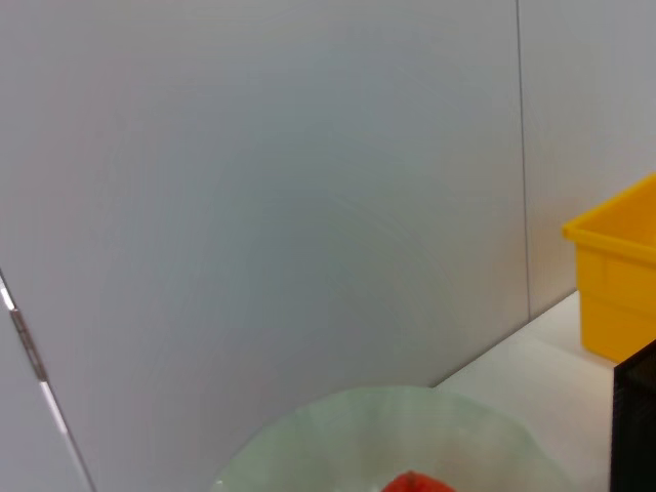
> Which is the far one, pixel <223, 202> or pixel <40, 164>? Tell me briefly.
Farther: pixel <223, 202>
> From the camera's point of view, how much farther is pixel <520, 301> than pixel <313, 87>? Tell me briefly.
19.1 cm.
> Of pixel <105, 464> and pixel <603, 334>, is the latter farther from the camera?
Yes.
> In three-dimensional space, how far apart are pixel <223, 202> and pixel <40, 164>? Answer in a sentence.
They're about 10.2 cm apart.
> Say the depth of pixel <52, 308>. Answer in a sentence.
Pixel <52, 308> sits about 32.8 cm away.
